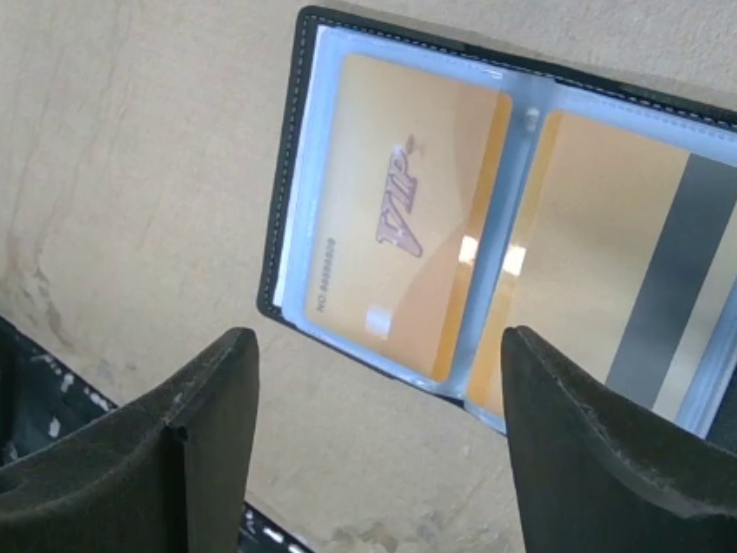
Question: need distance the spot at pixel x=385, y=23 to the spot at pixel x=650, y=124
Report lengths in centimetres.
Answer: roughly 8.3 centimetres

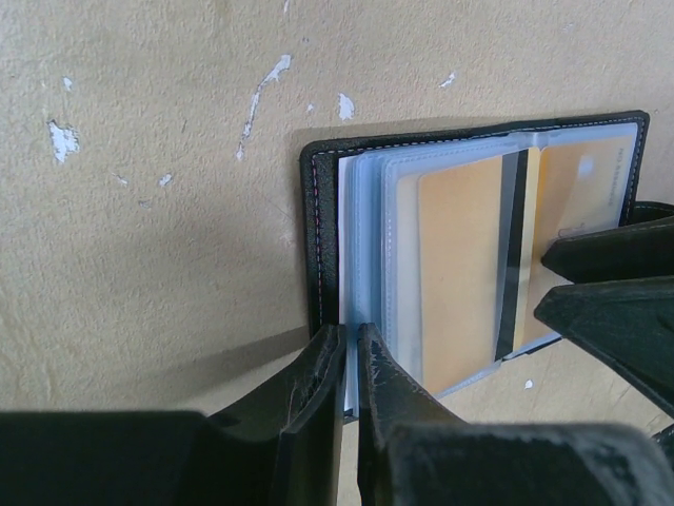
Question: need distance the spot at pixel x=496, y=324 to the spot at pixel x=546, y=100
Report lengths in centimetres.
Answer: roughly 8.7 centimetres

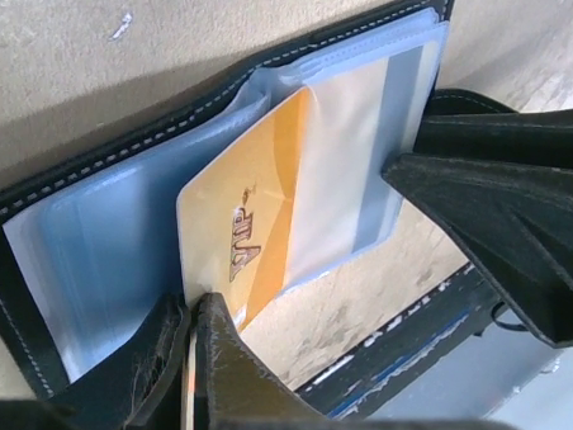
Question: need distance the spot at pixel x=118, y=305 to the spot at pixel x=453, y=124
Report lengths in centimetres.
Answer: roughly 12.0 centimetres

